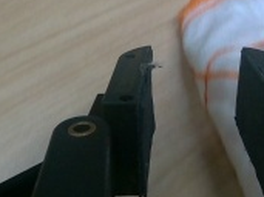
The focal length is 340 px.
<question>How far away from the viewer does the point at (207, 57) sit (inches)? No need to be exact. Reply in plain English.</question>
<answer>The point at (207, 57) lies at roughly 6 in from the camera.</answer>
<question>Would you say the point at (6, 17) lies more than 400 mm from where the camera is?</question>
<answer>no</answer>
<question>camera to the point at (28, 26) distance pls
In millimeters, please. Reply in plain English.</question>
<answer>The camera is separated from the point at (28, 26) by 180 mm.</answer>
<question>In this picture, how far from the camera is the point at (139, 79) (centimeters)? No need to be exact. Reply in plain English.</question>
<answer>The z-distance from the camera to the point at (139, 79) is 9 cm.</answer>
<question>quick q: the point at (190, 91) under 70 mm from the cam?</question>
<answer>no</answer>
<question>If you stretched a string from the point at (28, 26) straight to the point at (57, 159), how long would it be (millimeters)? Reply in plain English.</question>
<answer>The segment joining the point at (28, 26) and the point at (57, 159) has a length of 130 mm.</answer>
